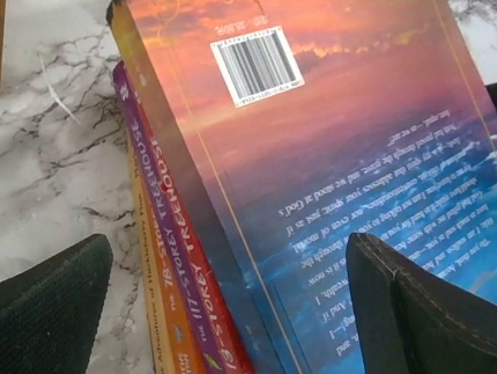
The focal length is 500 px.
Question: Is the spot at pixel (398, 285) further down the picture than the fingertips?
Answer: yes

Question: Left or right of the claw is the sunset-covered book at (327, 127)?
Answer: right

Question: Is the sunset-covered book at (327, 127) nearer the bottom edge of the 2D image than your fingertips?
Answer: no

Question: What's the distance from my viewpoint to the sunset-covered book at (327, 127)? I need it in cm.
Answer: approximately 18.3 centimetres

